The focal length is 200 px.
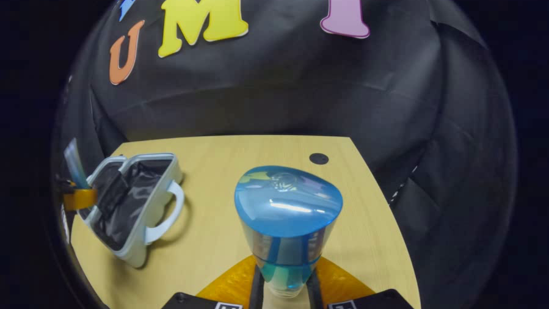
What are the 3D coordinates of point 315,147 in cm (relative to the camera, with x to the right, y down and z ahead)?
(12.9, -2.8, 62.6)

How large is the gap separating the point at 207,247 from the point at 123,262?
0.692ft

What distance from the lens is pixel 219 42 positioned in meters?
0.540

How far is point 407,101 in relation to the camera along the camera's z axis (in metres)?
0.630

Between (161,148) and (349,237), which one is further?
(161,148)

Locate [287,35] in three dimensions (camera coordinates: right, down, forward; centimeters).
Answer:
(3.7, -41.7, 51.4)

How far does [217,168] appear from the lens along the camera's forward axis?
534 millimetres

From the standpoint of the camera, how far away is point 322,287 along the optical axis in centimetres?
8.4

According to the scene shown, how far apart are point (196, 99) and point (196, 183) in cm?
37.2

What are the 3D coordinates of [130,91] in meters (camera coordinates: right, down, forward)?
(-0.599, -0.325, 0.642)

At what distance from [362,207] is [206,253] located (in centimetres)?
34.7

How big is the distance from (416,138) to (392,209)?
1.650 ft

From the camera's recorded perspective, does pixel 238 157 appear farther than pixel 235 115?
No

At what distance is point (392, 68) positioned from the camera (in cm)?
56.3

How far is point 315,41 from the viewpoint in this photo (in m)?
0.523

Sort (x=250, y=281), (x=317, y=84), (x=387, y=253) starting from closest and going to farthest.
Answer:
(x=250, y=281), (x=387, y=253), (x=317, y=84)

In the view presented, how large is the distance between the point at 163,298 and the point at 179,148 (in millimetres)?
535

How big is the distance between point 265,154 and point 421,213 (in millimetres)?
849

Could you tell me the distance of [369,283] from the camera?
24.6cm

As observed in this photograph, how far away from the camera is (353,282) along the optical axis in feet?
0.278

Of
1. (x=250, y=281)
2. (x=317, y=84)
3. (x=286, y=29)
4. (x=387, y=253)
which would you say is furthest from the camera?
(x=317, y=84)

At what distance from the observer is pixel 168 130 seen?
0.742 m

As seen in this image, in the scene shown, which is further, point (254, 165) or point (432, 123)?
point (432, 123)
